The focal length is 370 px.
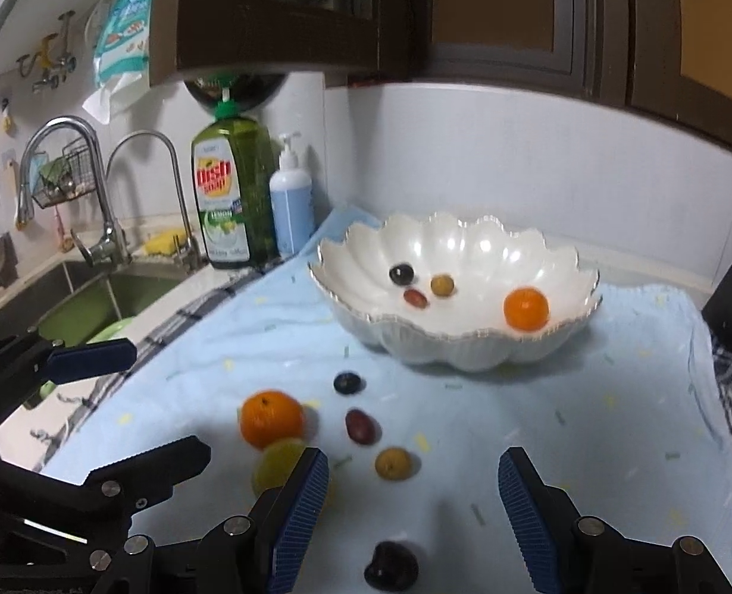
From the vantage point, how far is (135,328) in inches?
16.01

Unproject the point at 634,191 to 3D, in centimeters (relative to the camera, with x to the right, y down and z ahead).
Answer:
(33.2, -15.2, 36.4)

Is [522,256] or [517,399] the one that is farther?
[522,256]

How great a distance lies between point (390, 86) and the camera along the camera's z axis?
1.415 ft

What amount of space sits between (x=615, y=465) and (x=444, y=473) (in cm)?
12.5

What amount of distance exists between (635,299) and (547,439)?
0.276 meters

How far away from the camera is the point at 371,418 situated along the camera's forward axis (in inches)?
10.06

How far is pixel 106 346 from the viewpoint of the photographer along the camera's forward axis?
6.19 inches

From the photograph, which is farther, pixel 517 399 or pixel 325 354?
pixel 325 354

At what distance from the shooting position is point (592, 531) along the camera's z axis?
5.8 cm

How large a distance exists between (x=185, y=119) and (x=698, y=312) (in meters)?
0.851

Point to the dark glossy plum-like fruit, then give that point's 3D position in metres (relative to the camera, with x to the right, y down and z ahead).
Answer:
[391, 566], at (0.009, 0.129, 0.142)

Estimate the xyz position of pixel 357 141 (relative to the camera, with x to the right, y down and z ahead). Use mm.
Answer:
(-17, -220, 486)

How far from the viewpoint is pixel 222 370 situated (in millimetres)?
314

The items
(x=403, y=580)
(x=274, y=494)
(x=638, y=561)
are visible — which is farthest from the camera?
(x=403, y=580)

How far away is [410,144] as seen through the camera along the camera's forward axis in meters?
0.461

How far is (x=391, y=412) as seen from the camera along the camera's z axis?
261 millimetres

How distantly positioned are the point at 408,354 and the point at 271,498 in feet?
0.635
